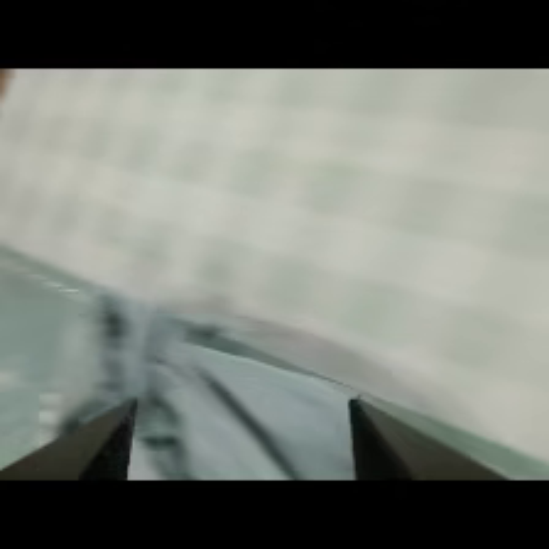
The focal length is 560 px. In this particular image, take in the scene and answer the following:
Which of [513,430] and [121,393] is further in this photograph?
[121,393]

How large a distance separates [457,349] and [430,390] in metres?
0.033

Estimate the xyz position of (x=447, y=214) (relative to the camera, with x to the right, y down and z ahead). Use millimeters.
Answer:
(142, -62, 383)

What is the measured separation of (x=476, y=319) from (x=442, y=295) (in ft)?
0.090

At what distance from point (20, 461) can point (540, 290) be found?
0.320m

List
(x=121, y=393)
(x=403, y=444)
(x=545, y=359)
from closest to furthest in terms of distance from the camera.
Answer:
1. (x=403, y=444)
2. (x=545, y=359)
3. (x=121, y=393)

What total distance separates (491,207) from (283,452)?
231 mm

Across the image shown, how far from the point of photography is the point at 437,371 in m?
0.379

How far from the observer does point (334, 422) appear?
1.359 ft

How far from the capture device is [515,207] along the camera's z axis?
1.173 feet

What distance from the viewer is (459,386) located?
370 millimetres

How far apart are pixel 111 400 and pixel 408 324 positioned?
307mm

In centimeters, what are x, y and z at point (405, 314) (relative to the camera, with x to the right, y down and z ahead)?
(11.7, 0.7, 39.4)

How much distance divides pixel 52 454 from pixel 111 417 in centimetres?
3.1

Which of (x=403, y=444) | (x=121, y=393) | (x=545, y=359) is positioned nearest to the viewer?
(x=403, y=444)

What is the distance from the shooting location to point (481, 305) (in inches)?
14.40

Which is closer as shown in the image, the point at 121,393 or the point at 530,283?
the point at 530,283

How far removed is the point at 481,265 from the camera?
367 mm

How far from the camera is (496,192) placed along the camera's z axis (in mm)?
365

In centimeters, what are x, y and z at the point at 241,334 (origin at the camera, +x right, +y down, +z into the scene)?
(0.3, 2.5, 47.5)

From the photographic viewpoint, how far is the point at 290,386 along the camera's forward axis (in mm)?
439

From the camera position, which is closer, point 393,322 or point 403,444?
point 403,444

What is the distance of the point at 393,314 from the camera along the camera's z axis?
1.309 ft
